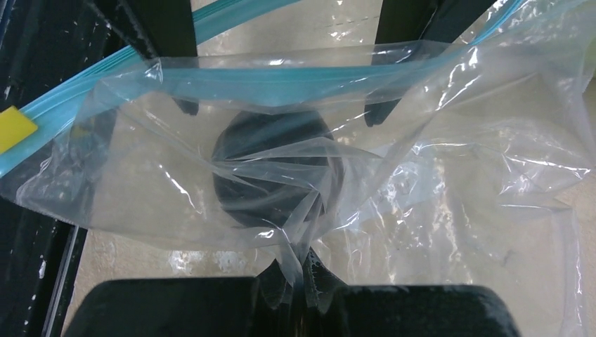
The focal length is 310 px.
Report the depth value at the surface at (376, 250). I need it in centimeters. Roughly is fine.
around 18 centimeters
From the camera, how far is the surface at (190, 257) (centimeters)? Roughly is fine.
around 18 centimeters
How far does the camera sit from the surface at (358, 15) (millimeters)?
around 198 millimeters
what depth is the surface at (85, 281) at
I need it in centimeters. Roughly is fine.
around 18 centimeters
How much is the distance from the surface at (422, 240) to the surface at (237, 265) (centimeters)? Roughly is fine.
around 11 centimeters
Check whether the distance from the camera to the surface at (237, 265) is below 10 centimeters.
no
